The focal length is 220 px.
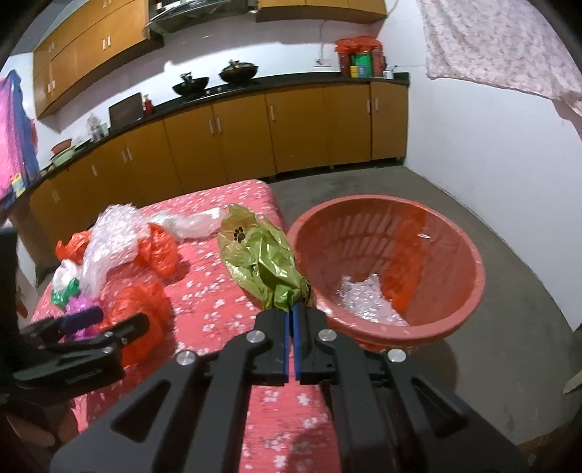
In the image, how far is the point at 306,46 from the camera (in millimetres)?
1487

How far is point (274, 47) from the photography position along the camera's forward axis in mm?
1465

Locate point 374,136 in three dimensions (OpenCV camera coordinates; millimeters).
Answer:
(674, -806, 1567)

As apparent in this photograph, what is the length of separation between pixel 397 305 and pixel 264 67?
2.082 metres

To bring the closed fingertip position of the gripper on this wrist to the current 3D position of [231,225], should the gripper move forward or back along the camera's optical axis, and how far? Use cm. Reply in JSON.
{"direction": "forward", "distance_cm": 7.2}

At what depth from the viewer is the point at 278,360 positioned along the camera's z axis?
0.232 feet

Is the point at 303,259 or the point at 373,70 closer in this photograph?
the point at 303,259

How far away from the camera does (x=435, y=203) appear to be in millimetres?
1229

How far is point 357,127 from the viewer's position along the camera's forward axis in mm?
1514

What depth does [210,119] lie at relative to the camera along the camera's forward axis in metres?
1.333

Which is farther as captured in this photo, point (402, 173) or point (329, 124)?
point (402, 173)

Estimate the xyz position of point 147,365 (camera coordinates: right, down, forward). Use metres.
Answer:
(-0.142, 0.128, 0.163)

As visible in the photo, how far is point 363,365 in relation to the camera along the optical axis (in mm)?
62

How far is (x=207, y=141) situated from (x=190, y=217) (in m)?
1.354

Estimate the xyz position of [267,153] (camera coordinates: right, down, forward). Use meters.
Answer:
(-0.164, -0.615, 1.557)

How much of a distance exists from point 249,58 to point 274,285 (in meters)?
2.166

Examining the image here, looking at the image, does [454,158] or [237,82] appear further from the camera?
[237,82]

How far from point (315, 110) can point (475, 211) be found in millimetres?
1288

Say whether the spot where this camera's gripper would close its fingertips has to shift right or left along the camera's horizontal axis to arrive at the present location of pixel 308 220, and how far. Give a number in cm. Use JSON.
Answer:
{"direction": "right", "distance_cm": 2.7}

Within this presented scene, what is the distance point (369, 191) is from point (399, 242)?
1130 mm

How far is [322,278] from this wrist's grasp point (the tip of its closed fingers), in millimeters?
257

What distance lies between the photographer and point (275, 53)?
59.33 inches

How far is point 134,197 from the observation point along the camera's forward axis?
5.026 feet

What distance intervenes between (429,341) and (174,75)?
2.360 metres

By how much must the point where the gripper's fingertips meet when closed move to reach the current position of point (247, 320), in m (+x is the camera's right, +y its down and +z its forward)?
(-0.042, 0.044, 0.076)

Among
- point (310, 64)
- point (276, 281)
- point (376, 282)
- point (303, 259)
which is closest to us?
point (276, 281)

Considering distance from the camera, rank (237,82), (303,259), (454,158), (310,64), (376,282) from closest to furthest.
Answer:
(303,259) → (376,282) → (454,158) → (237,82) → (310,64)
